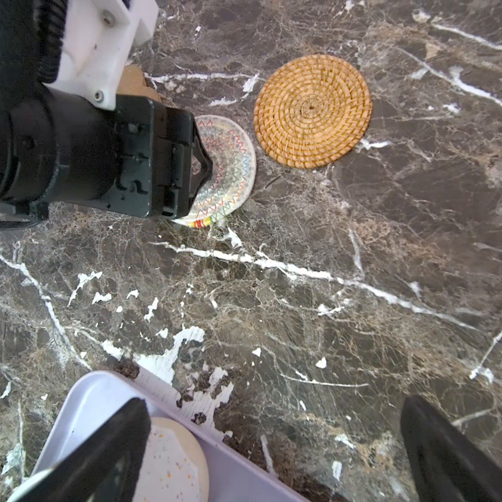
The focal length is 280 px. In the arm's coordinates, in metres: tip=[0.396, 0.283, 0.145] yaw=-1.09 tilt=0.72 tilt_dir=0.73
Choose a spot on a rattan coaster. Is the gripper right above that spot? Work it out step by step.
Rattan coaster: pixel (313, 102)
Going straight down, the gripper lands at: (307, 359)
Offset right in the image ~ 0.015 m
Offset up in the image ~ 0.210 m
Image right, in the arm's axes = (cos(yaw), sin(yaw)) = (cos(-1.09), sin(-1.09)) = (0.462, -0.887)
Image up, in the arm's axes = (-sin(yaw), cos(yaw)) = (0.887, 0.462)
Move = offset right * image right + offset up * image up = 0.015 * (0.462, -0.887) + 0.210 * (0.887, 0.462) = (0.193, 0.084) m
Goal = tip + move = (0.396, 0.283) + (0.193, 0.084) = (0.589, 0.367) m
Length of the move = sqrt(0.193**2 + 0.084**2) = 0.210 m
Lined up (within 0.02 m)? 0.210 >= 0.02, so no
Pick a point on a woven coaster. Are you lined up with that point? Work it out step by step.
Woven coaster: pixel (226, 189)
Going straight down, the gripper lands at: (307, 359)
Offset right in the image ~ -0.067 m
Offset up in the image ~ 0.136 m
Image right, in the arm's axes = (cos(yaw), sin(yaw)) = (cos(-1.09), sin(-1.09)) = (0.462, -0.887)
Image up, in the arm's axes = (-sin(yaw), cos(yaw)) = (0.887, 0.462)
Move = offset right * image right + offset up * image up = -0.067 * (0.462, -0.887) + 0.136 * (0.887, 0.462) = (0.090, 0.122) m
Goal = tip + move = (0.396, 0.283) + (0.090, 0.122) = (0.486, 0.405) m
Length of the move = sqrt(0.090**2 + 0.122**2) = 0.152 m
Lined up (within 0.02 m)? 0.152 >= 0.02, so no
